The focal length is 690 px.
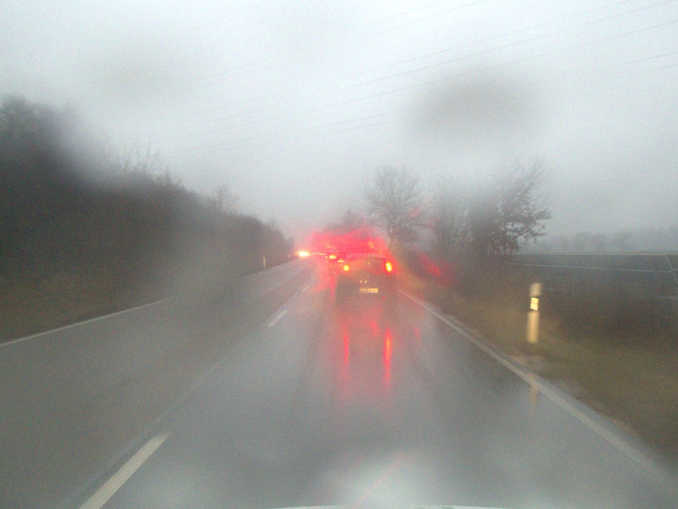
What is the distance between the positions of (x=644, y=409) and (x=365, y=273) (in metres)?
11.4

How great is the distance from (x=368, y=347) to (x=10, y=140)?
14.2 meters

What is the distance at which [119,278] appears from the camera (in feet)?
91.9

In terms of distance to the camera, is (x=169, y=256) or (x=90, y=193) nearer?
(x=90, y=193)

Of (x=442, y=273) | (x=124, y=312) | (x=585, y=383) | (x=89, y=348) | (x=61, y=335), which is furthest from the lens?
(x=442, y=273)

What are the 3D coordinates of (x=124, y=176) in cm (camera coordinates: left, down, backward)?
(1023, -354, -3315)

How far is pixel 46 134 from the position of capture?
2534 cm

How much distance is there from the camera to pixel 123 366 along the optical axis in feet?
29.7

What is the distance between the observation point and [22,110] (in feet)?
88.3

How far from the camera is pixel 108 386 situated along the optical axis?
7857mm

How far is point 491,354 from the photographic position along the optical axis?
1072 centimetres

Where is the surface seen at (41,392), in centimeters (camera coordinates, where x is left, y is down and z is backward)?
(322, 143, -759)

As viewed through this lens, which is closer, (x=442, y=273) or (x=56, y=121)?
(x=56, y=121)

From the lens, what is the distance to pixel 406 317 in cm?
1762

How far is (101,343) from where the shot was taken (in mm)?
11322

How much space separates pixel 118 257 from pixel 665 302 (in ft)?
80.3

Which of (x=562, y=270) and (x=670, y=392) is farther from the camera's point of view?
(x=562, y=270)

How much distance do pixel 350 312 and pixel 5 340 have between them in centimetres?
840

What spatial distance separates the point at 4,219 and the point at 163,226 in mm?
20247

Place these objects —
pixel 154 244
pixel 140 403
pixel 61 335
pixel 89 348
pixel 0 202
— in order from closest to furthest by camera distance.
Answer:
pixel 140 403, pixel 89 348, pixel 61 335, pixel 0 202, pixel 154 244

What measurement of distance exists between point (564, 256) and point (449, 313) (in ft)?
20.1

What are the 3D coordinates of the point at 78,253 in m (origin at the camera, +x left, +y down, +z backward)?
(10.02, -0.04, -26.87)

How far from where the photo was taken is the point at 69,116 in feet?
87.8
